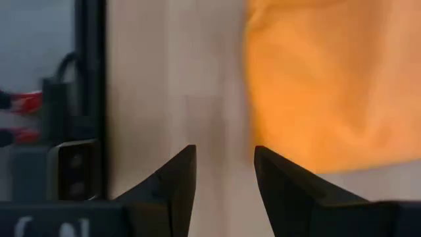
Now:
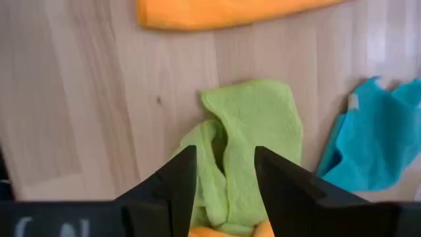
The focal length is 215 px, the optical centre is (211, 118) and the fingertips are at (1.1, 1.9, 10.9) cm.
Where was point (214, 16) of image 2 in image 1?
[345, 163]
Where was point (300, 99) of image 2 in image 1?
out of view
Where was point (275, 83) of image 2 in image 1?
out of view
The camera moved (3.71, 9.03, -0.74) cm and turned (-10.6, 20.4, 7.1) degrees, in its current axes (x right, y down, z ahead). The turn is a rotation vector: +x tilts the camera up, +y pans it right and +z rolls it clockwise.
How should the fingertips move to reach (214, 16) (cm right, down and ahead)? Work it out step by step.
Match in image 1: (345, 163)
Lens distortion: small
Corrected for the turn = (345, 163) rotated by (10.6, -20.4, -7.1) degrees = (255, 109)
Shift in y = 109 − 16 = 93 px
Pixels from centre = 109 − 118 = -9 px
Depth = (focal length × move down − pixels from centre × move ahead) ÷ shift = (215 × 9.03 − (-9) × (-0.74)) ÷ 93 = (1941.45 − 6.66) ÷ 93 = 1934.79 ÷ 93 = 20.8 cm
Right of the camera = (x − centre x) × depth ÷ focal length = (214 − 211) × 20.8 ÷ 215 = 0.3 cm
Down from the camera = (y − centre y) × depth ÷ focal length = (16 − 118) × 20.8 ÷ 215 = -9.9 cm
From the fingertips = (right, down, depth) − fingertips = (0.3, -9.9, 20.8) − (1.1, 1.9, 10.9) = (-0.8, -11.8, 9.9) cm
Is that point where the fingertips would close? no
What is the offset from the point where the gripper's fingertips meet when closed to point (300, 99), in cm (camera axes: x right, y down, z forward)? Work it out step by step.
Match in image 1: out of view, so can't triangulate
Depth ≈ 27.1 cm
Right of the camera = (x − centre x) × depth ÷ focal length = (300 − 211) × 27.1 ÷ 215 = 11.2 cm
Down from the camera = (y − centre y) × depth ÷ focal length = (99 − 118) × 27.1 ÷ 215 = -2.4 cm
From the fingertips = (right, down, depth) − fingertips = (11.2, -2.4, 27.1) − (1.1, 1.9, 10.9) = (10.1, -4.3, 16.2) cm
Is that point where the fingertips would close? no
